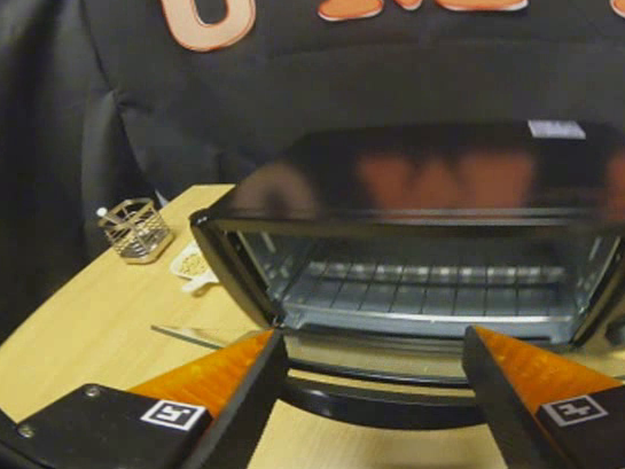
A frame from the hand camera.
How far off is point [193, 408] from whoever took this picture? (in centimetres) 8.5cm
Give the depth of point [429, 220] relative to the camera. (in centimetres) 21.0cm
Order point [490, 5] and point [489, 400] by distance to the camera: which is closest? Point [489, 400]
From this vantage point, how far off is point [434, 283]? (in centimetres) 36.7cm
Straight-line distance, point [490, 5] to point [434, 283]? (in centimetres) 45.9cm
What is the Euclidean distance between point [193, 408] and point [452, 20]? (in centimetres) 60.3cm
